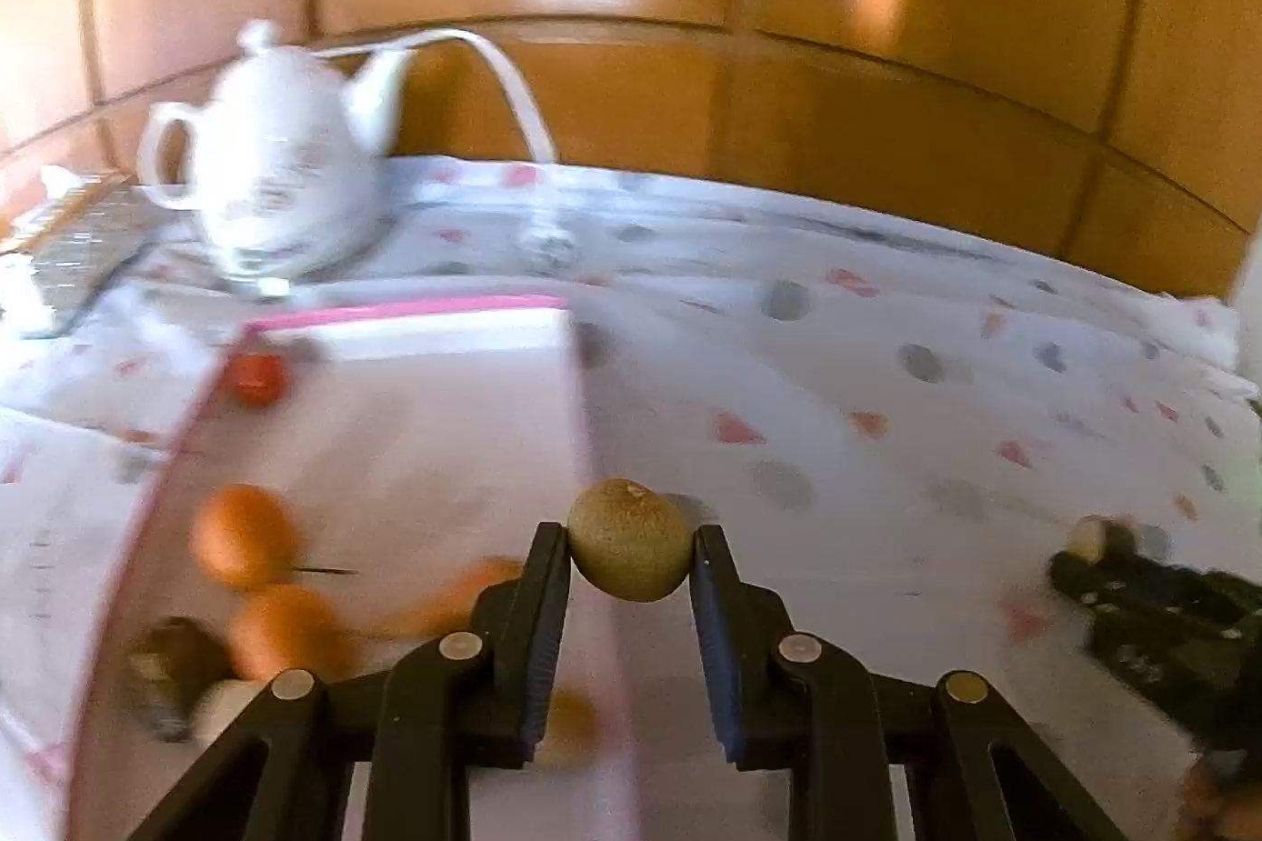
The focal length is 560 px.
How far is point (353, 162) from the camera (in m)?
0.34
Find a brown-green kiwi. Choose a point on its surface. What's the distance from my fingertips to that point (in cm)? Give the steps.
Where the fingertips would meet: pixel (625, 537), depth ≈ 13.1 cm
Brown-green kiwi: pixel (629, 538), depth ≈ 11.0 cm
Forward = object depth - fingertip depth = 11.0 - 13.1 = -2.1 cm
Right of the fingertips ≈ 0.1 cm
Down from the fingertips ≈ -0.5 cm
Straight-line distance = √(forward² + right² + down²) = √((-2.1)² + 0.1² + (-0.5)²) = 2.2 cm
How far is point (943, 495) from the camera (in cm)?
24.5
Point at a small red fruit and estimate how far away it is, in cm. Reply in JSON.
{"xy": [256, 379], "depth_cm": 23.8}
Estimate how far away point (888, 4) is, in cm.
33.4
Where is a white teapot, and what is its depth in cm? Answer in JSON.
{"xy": [282, 168], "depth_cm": 29.4}
